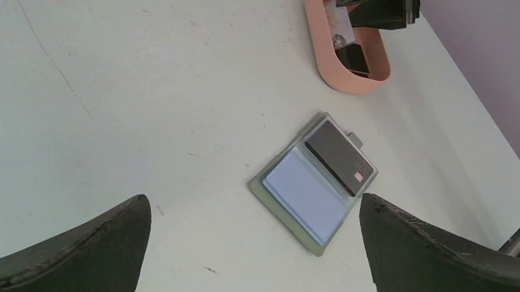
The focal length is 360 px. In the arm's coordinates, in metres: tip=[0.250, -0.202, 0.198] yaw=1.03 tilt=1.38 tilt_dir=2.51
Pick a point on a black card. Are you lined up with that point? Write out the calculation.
Black card: pixel (336, 153)
Going straight down, the gripper lands at: (161, 274)
Offset right in the image: about 0.185 m
Offset up in the image: about 0.151 m
Image right, in the arm's axes = (cos(yaw), sin(yaw)) = (cos(1.03), sin(1.03)) = (0.515, 0.857)
Image up, in the arm's axes = (-sin(yaw), cos(yaw)) = (-0.857, 0.515)
Move = offset right * image right + offset up * image up = 0.185 * (0.515, 0.857) + 0.151 * (-0.857, 0.515) = (-0.034, 0.236) m
New position = tip + move = (0.250, -0.202) + (-0.034, 0.236) = (0.216, 0.034) m
Length of the move = sqrt((-0.034)^2 + 0.236^2) = 0.238 m
Lined up (within 0.02 m)? 0.238 >= 0.02, so no
